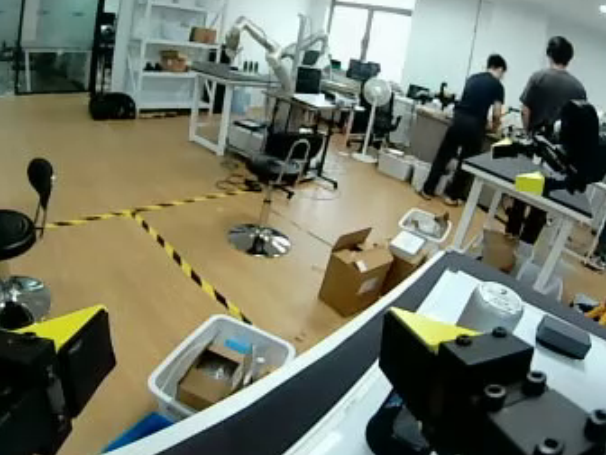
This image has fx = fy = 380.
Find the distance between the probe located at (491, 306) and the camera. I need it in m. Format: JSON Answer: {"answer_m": 0.265}
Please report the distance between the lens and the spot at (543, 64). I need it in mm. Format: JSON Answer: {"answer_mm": 3880}
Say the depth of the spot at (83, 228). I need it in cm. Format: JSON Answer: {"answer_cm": 191.8}
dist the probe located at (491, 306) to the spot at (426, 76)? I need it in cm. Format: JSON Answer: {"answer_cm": 558.0}
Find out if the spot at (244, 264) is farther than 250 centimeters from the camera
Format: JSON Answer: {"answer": false}
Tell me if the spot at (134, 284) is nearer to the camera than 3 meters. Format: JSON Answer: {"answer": true}
